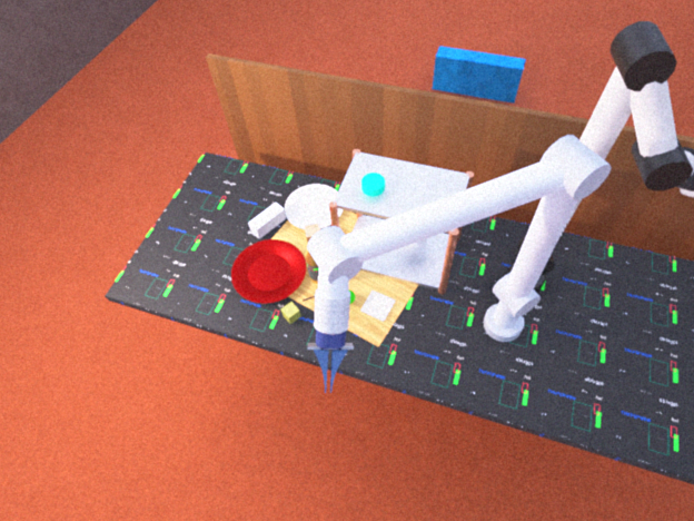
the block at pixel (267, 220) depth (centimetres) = 146
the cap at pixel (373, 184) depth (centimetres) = 119
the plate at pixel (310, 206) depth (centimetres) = 154
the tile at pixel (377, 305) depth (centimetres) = 133
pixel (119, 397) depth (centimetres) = 216
